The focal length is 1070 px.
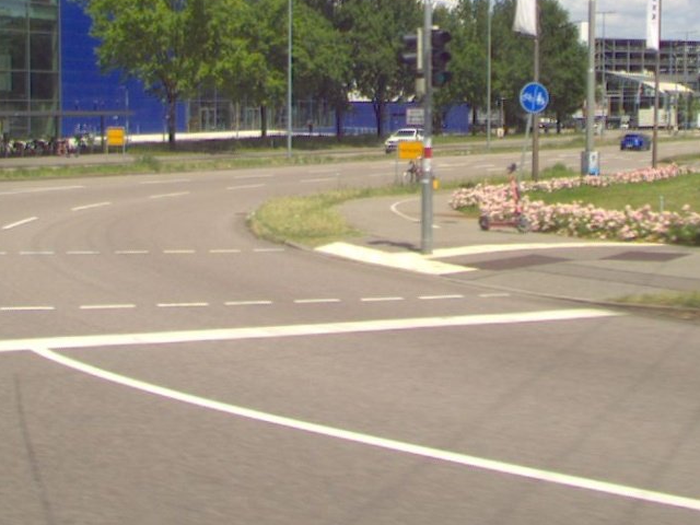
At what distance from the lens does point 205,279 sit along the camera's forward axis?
42.3ft

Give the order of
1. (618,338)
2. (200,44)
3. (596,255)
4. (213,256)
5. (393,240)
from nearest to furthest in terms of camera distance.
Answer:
1. (618,338)
2. (596,255)
3. (213,256)
4. (393,240)
5. (200,44)

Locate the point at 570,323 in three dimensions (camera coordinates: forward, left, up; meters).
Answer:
(9.87, -1.97, -0.51)

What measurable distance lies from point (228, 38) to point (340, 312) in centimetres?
6543

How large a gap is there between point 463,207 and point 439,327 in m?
17.8

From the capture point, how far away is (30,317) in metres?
9.87

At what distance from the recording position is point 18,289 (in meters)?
11.8

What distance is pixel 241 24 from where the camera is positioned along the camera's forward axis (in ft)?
244

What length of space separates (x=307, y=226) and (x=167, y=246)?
2.97m

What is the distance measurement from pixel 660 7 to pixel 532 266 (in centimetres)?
3823

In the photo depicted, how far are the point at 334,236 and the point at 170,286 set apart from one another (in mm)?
6650

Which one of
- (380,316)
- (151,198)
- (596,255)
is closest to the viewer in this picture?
(380,316)

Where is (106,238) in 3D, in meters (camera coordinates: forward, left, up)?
(18.74, 4.27, 0.41)

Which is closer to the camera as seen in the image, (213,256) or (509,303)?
(509,303)

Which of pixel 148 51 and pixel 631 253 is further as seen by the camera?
pixel 148 51

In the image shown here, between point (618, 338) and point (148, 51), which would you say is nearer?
point (618, 338)

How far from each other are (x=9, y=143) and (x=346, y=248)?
49.7 metres

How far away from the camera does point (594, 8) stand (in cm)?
4240

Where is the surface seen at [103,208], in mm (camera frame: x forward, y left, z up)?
(26922, 6246, 1327)

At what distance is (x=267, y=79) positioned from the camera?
7807cm

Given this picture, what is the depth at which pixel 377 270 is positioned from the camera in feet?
46.8

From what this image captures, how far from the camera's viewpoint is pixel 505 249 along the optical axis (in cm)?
1595

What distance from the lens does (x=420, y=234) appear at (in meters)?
19.1
